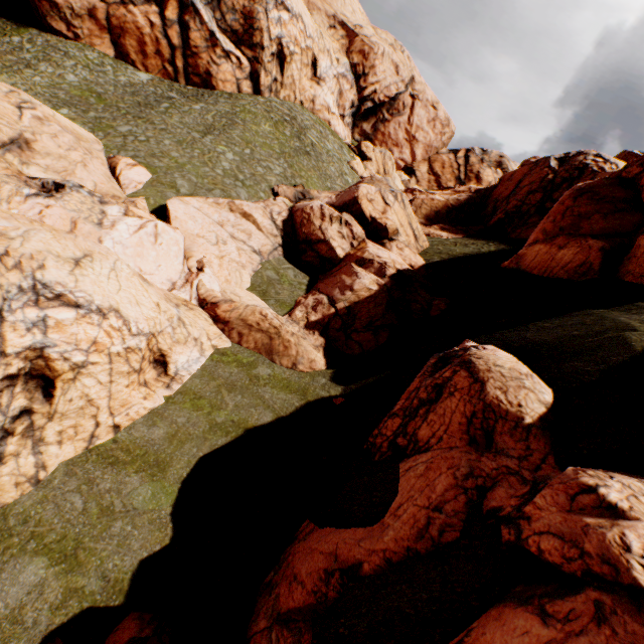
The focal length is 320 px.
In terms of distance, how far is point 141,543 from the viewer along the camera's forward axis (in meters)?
9.88

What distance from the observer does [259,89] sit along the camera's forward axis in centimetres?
4181

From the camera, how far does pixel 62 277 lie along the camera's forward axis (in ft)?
33.4

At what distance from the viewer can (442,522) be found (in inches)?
273

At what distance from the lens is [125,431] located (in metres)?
12.4

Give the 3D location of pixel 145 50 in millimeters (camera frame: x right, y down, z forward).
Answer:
(-19538, -30003, 35625)

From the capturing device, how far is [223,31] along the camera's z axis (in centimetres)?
3828

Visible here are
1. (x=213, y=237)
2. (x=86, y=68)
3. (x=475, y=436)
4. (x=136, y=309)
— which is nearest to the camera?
(x=475, y=436)

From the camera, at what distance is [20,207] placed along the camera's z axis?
13.0 meters

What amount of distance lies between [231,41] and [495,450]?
50291mm

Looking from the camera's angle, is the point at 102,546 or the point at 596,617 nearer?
the point at 596,617

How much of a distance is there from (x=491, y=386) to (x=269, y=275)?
17697 millimetres

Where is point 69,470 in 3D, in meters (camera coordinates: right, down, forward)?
(-8.57, 5.05, 10.95)

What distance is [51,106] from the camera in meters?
26.8

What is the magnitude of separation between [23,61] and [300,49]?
31.2 metres

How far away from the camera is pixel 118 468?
11.3 metres

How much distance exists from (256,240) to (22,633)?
21.6 metres

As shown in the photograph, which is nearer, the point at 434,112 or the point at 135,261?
the point at 135,261

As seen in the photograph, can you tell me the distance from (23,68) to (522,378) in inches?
1775

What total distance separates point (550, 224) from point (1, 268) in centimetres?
2731

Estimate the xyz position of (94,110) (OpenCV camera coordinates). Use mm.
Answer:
(-20195, -18768, 28531)

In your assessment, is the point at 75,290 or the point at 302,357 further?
the point at 302,357

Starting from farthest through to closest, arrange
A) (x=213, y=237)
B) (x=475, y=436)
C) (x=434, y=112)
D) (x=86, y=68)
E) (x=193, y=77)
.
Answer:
1. (x=434, y=112)
2. (x=193, y=77)
3. (x=86, y=68)
4. (x=213, y=237)
5. (x=475, y=436)
